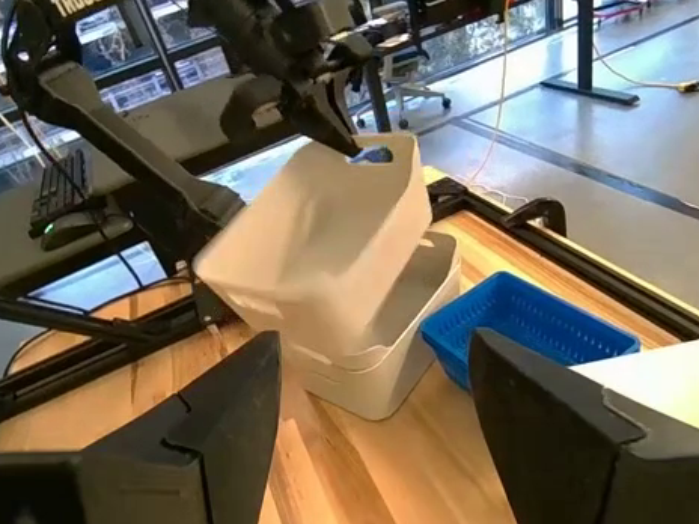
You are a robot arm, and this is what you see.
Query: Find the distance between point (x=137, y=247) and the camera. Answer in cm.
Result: Close to 96.0 centimetres.
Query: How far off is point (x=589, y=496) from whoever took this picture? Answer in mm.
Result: That's 65 millimetres.
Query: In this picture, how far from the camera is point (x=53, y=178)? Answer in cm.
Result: It's 116.1 centimetres away.
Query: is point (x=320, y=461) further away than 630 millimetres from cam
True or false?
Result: false
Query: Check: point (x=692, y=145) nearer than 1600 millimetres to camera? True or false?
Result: false
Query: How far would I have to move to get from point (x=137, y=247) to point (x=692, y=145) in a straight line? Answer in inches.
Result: Close to 102.0 inches.
